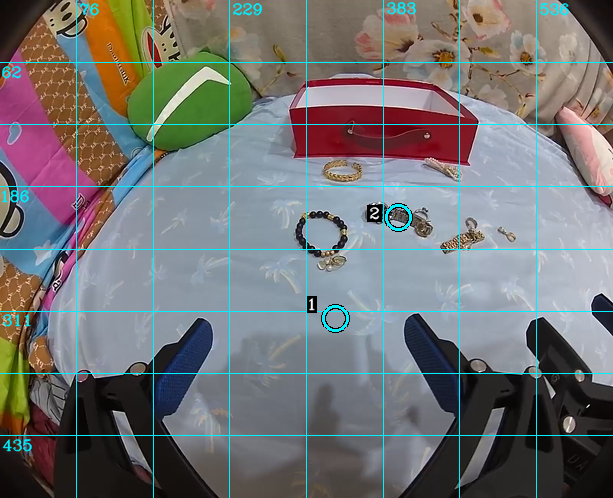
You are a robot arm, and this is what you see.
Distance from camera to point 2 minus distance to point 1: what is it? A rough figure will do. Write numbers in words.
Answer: Six centimetres
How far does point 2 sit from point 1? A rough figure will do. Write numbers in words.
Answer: Fifteen centimetres
